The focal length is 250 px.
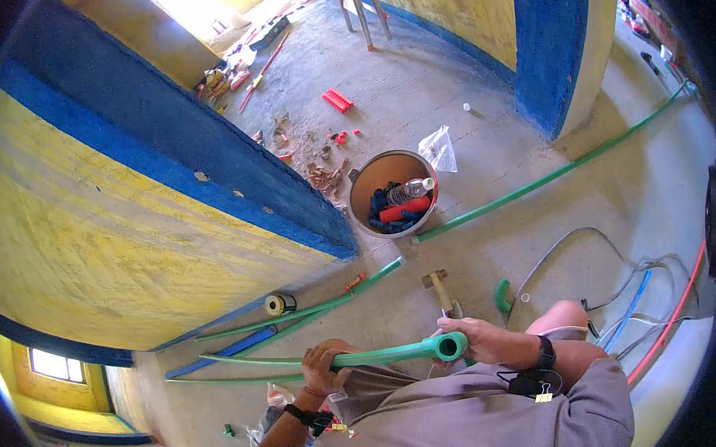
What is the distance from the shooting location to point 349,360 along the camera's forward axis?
0.412m

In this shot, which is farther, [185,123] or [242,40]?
[242,40]

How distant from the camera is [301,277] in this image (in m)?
0.849

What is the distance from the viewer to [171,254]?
1.512ft

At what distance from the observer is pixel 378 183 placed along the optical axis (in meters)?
0.897

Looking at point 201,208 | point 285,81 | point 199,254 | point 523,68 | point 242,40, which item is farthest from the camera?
point 242,40

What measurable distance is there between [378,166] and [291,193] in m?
0.396

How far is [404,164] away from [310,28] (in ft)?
6.091

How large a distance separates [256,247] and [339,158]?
645mm

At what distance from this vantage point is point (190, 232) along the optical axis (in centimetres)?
43.1

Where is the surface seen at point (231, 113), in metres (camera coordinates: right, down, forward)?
(-0.991, -0.868, 1.629)

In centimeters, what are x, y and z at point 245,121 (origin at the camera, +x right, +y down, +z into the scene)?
(-79.6, -73.0, 152.3)

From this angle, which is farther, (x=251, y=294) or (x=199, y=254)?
(x=251, y=294)

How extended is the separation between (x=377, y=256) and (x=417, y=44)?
4.028 feet

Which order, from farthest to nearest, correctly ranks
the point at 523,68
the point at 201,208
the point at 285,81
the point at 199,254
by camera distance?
the point at 285,81 → the point at 523,68 → the point at 199,254 → the point at 201,208

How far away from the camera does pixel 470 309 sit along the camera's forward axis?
0.700 m

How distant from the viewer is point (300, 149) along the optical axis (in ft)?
3.982

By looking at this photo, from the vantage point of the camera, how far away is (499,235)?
28.81 inches

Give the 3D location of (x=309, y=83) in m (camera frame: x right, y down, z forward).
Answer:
(-0.303, -0.902, 1.383)

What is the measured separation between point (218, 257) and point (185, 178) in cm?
29.0

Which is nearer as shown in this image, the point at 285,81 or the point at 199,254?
the point at 199,254

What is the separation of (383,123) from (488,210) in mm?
612

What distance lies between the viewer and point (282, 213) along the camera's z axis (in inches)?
20.70
